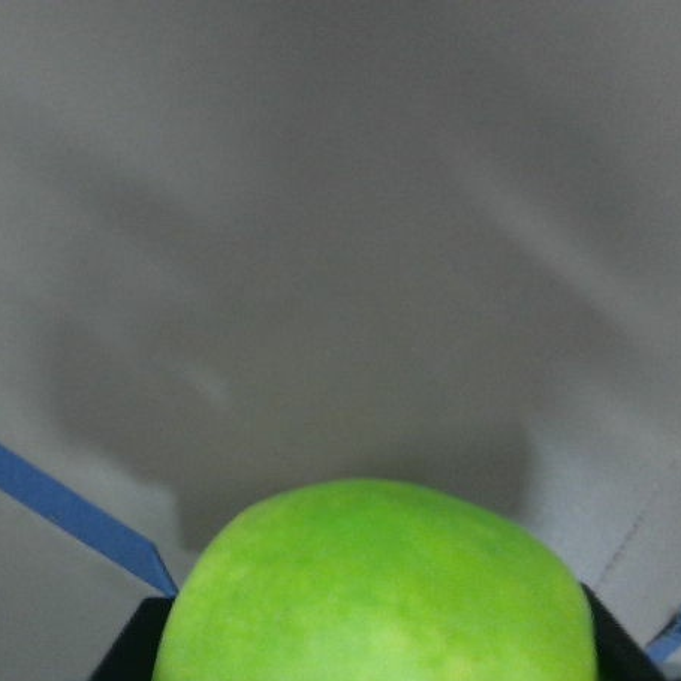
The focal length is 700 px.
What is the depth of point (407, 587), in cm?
11.9
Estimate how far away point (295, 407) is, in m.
0.154
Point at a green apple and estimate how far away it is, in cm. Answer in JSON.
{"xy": [352, 597], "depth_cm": 11.9}
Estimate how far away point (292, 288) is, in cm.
14.6
